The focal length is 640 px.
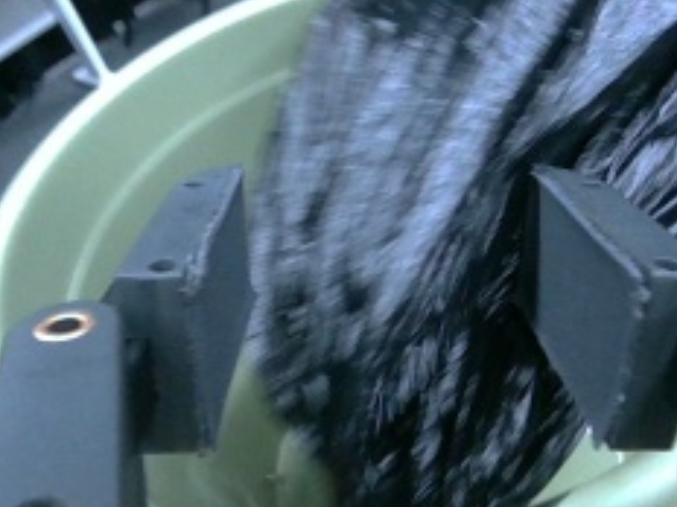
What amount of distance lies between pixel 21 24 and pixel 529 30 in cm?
204.9

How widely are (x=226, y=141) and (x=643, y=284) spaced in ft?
0.643

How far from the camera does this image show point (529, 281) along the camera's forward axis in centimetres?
10.8

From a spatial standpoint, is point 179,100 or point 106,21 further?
point 106,21

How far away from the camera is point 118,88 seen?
0.713 ft

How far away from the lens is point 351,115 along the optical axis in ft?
0.465

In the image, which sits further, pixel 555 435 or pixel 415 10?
pixel 415 10

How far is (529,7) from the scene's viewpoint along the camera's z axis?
5.29 inches

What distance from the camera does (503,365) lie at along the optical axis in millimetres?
116

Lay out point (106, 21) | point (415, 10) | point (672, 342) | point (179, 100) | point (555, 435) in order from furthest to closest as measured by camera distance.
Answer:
1. point (106, 21)
2. point (179, 100)
3. point (415, 10)
4. point (555, 435)
5. point (672, 342)

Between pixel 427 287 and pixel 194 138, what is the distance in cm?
15.0

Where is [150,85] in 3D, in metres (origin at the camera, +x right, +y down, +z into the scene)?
(-0.066, -0.059, 0.224)

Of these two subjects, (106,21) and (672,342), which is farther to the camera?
(106,21)

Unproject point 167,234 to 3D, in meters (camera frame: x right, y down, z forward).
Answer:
(-0.024, -0.003, 0.090)

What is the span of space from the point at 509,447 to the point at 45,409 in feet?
0.270

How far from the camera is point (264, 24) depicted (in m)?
0.238

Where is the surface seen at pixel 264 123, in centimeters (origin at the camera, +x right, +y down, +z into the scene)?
(-3.0, -5.2, 25.3)

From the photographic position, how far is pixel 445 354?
0.384 feet

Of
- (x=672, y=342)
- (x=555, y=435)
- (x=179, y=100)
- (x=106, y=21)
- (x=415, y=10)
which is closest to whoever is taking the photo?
(x=672, y=342)

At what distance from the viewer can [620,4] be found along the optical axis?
129 millimetres

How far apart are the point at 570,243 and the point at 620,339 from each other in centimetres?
1.8

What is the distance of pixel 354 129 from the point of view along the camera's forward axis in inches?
5.48

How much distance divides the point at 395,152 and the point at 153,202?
0.127 metres
